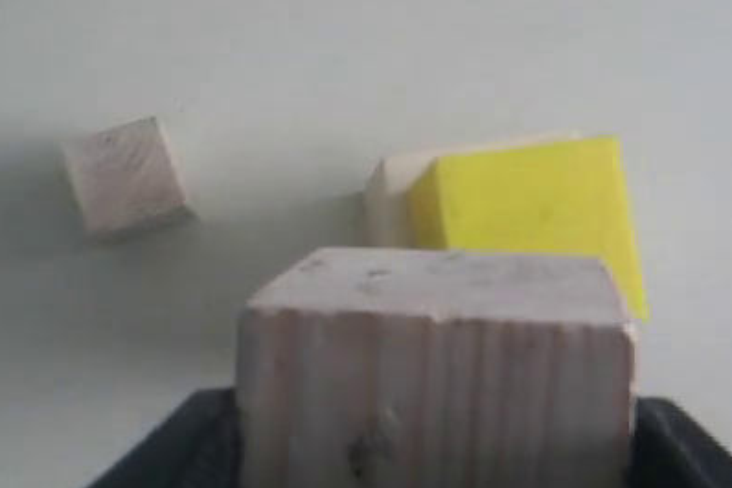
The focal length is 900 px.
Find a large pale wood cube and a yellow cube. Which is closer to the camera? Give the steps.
Large pale wood cube: at (438, 398), depth ≈ 10.4 cm
Yellow cube: at (549, 196), depth ≈ 27.8 cm
Compare the depths: 10.4 < 27.8
Closer: large pale wood cube
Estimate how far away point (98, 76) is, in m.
0.395
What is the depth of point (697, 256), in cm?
43.2
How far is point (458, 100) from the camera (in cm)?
42.1
